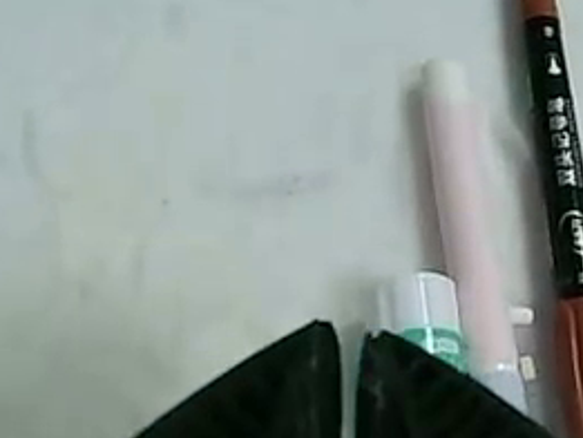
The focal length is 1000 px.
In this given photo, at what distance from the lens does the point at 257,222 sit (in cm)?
26.6

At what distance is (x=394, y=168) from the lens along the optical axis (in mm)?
273

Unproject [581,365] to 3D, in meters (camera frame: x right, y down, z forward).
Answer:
(0.071, 0.036, 0.239)

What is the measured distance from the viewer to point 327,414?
133 mm

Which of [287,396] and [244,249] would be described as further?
[244,249]

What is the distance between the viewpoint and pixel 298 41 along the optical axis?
0.29 m

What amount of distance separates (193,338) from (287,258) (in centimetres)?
3.1

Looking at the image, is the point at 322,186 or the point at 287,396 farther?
the point at 322,186

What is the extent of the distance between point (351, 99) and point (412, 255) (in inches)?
1.97

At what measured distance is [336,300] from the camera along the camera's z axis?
0.835ft

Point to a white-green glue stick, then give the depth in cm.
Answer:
(423, 311), 23.2 cm

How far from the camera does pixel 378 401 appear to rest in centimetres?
13.0

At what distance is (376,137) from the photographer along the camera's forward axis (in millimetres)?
277

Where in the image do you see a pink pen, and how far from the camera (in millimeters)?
[467, 202], 257 millimeters

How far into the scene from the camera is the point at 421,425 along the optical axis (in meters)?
0.12

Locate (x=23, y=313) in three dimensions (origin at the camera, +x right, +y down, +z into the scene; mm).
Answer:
(-64, 23, 256)

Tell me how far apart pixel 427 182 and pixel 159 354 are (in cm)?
8.3

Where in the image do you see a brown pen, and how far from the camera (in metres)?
(566, 202), 0.259 metres

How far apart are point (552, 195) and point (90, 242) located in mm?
120
